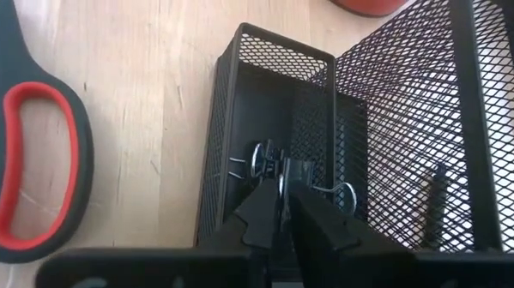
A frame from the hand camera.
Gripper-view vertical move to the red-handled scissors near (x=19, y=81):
up
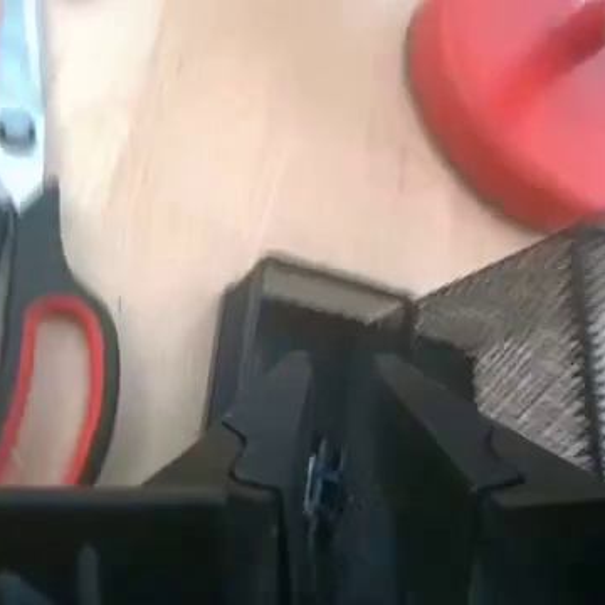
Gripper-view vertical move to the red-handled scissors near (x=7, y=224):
up
